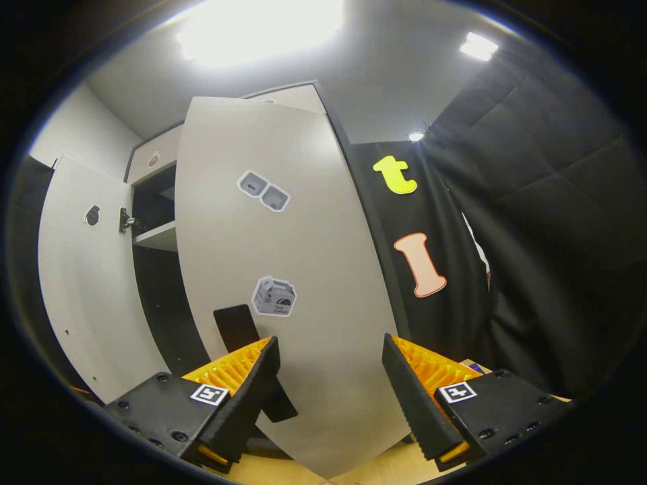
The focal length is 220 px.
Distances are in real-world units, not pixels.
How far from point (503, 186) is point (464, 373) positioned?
0.870m

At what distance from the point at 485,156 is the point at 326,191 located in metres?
0.799

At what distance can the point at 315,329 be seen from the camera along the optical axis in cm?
25.7

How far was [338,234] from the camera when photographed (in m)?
0.290

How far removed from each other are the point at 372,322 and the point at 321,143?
319 mm

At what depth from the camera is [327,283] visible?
27.3cm

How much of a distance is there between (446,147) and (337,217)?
3.118ft

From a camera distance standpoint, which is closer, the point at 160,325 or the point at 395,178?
the point at 160,325

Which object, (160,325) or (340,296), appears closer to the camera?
(340,296)

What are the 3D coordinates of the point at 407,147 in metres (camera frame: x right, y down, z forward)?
(0.482, -0.633, 1.069)

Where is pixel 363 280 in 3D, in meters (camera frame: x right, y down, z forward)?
(0.055, 0.059, 0.286)

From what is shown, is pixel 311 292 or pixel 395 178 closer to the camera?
pixel 311 292

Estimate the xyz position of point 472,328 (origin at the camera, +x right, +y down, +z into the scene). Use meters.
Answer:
(0.706, 0.462, 0.768)

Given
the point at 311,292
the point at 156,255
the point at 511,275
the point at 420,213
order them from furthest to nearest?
1. the point at 420,213
2. the point at 511,275
3. the point at 156,255
4. the point at 311,292

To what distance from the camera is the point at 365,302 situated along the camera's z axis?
28.1cm

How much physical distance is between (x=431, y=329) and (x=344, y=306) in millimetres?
730

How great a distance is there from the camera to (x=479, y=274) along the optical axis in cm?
82.8

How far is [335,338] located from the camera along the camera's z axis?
0.855ft

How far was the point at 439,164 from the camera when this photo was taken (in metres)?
0.942

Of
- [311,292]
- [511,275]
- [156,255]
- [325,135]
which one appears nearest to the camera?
[311,292]

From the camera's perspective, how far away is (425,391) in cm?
6.8

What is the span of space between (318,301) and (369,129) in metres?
1.200

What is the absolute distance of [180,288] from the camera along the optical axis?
497 millimetres
